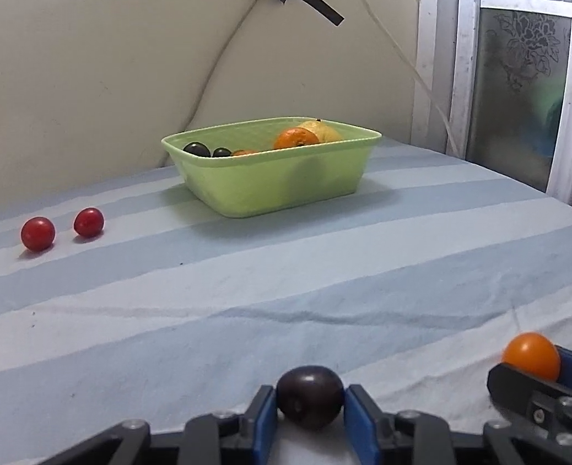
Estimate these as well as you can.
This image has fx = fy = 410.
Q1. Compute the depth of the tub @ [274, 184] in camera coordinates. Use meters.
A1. around 0.314 m

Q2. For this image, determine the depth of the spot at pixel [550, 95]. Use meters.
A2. around 0.465 m

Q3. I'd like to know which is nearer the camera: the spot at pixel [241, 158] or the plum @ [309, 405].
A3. the plum @ [309, 405]

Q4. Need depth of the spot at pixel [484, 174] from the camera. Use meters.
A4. around 0.433 m

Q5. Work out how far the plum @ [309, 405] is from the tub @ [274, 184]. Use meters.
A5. around 0.205 m

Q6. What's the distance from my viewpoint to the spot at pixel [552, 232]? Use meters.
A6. around 0.295 m

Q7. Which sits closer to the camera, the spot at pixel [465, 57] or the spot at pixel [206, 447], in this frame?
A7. the spot at pixel [206, 447]

